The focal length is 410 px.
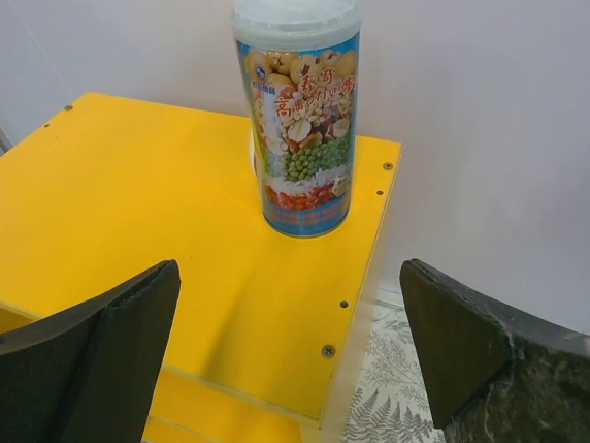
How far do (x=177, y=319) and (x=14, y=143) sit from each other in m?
0.675

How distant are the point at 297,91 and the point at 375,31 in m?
0.221

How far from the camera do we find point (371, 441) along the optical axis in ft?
1.653

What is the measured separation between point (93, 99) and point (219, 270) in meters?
0.280

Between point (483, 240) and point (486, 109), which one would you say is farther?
point (483, 240)

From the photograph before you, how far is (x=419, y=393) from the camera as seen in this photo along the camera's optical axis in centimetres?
54.0

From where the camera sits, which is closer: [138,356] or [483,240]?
[138,356]

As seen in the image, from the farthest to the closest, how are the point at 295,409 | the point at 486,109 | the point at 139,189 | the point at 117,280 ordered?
the point at 486,109 → the point at 139,189 → the point at 117,280 → the point at 295,409

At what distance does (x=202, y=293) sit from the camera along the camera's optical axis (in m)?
0.254

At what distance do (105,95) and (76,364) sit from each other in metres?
0.416

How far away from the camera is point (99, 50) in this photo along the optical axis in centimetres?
49.7

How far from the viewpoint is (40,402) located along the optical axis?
0.070m

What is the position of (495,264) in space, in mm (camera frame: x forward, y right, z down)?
(542, 270, 58)

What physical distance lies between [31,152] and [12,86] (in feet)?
1.104

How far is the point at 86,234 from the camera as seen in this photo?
29.2 centimetres

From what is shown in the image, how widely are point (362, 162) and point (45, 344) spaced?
0.289 m

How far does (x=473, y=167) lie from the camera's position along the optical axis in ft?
1.461

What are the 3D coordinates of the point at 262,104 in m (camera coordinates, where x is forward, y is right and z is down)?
(0.210, -0.017, -0.061)

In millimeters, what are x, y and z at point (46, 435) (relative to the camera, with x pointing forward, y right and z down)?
(72, -45, 39)

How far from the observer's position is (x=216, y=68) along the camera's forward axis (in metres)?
0.461

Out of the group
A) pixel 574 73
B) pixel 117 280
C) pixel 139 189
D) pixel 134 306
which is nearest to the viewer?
pixel 134 306

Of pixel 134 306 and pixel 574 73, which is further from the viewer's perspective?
pixel 574 73

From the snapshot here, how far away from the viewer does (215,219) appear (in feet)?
0.979
